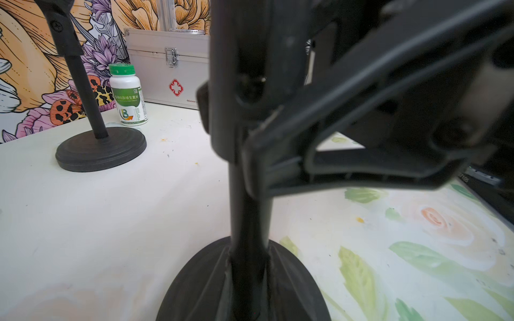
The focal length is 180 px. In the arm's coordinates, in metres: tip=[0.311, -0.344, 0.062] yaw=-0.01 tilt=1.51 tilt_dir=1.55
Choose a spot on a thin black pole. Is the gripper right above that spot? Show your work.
Thin black pole: pixel (74, 61)
Where the gripper would land: (243, 315)
Offset right in the picture ≈ -0.228 m
Offset up in the picture ≈ 0.196 m
Picture right, in the arm's axes = (cos(yaw), sin(yaw)) = (cos(-0.01), sin(-0.01)) = (1.000, -0.010)
Picture up, in the arm's axes = (-sin(yaw), cos(yaw)) = (0.010, 1.000)
Move = offset right × picture right + offset up × picture up = -0.228 × (1.000, -0.010) + 0.196 × (0.010, 1.000) = (-0.226, 0.198) m
Target = tip + move = (0.311, -0.344) + (-0.226, 0.198) = (0.085, -0.146) m
Length of the move = √((-0.226)² + 0.198²) = 0.300 m
Lined up (within 0.02 m)? 0.300 ≥ 0.02, so no
